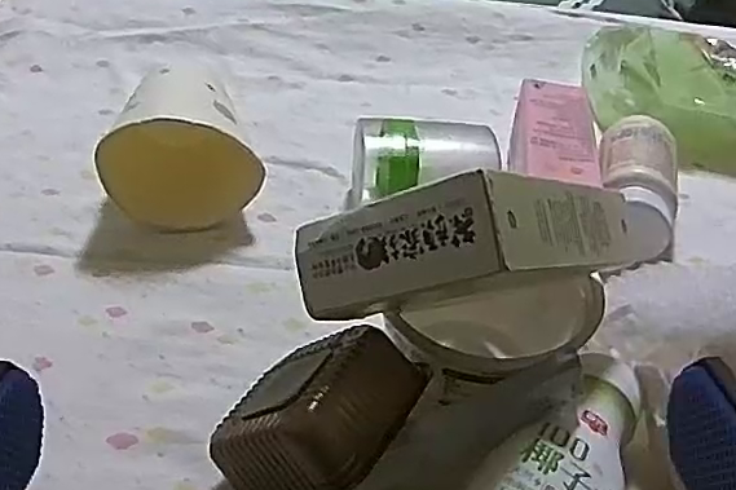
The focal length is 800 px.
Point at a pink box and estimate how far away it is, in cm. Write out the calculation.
Location: (554, 133)
Endpoints: (511, 124), (596, 138)
Size in pixels = sqrt((596 - 511)^2 + (138 - 124)^2) = 86 px
Actual size ≈ 4.7 cm
Depth = focal length * actual size / size in pixels = 800 * 4.7 / 86 = 43.7 cm
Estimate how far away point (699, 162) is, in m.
0.49
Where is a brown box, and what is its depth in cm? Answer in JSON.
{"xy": [320, 429], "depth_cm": 23.6}
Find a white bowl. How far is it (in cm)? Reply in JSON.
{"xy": [499, 326], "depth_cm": 28.8}
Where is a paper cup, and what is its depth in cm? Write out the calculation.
Location: (183, 167)
Endpoints: (101, 183), (243, 122)
Size in pixels = sqrt((243 - 101)^2 + (183 - 122)^2) = 155 px
Actual size ≈ 7.7 cm
Depth = focal length * actual size / size in pixels = 800 * 7.7 / 155 = 39.7 cm
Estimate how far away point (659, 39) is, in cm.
55.9
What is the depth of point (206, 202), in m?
0.40
